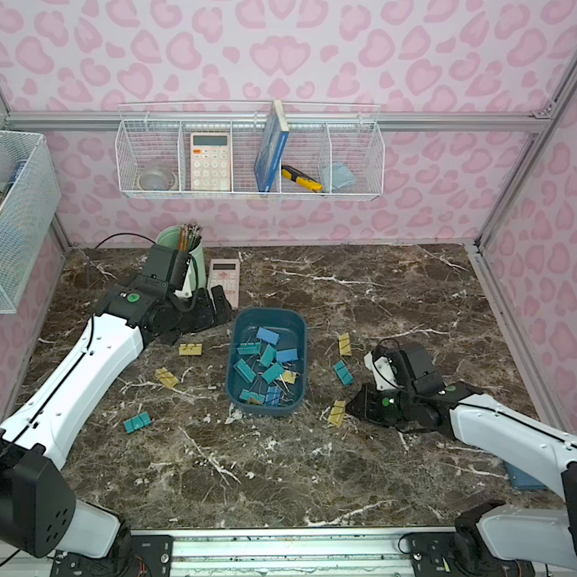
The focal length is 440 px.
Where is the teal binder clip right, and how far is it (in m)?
(346, 376), 0.959 m
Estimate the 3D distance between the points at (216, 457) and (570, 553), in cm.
56.9
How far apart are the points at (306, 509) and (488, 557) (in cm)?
29.6
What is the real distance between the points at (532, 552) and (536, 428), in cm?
17.2
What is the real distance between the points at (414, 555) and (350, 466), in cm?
17.3
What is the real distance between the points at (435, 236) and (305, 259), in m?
0.395
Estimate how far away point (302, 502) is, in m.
0.811
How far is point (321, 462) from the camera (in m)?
0.856
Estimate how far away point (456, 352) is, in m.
1.013
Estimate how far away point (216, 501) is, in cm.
81.1
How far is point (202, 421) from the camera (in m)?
0.909
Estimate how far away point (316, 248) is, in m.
1.225
